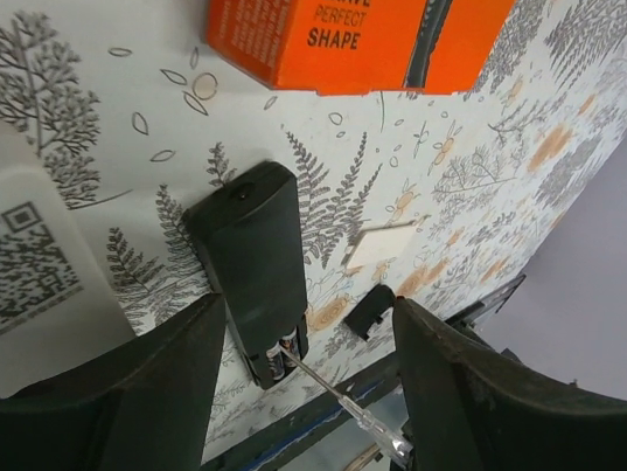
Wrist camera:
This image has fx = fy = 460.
whats closer to the camera the spot at pixel <97, 249> or the spot at pixel <68, 297>
Tell me briefly.
The spot at pixel <68, 297> is in front.
Less than 0.2 m between the lens and the spot at pixel <131, 76>? Write 1 for yes and 0 for no.
1
depth check: the spot at pixel <157, 411> vs the spot at pixel <404, 207>, which is farther
Tell me briefly.
The spot at pixel <404, 207>, by depth.
What's the spatial distance between the spot at pixel <157, 411> and the spot at pixel <293, 267>? Roughly is fine. Tell me briefly.
About 0.10 m.
From the spot at pixel <404, 207>, how far is the spot at pixel <68, 297>? Roughly is fine. Tell me briefly.
Around 0.19 m.
please estimate depth for the spot at pixel <457, 231>
Roughly is fine. Tell me briefly.
I'd say 0.36 m.
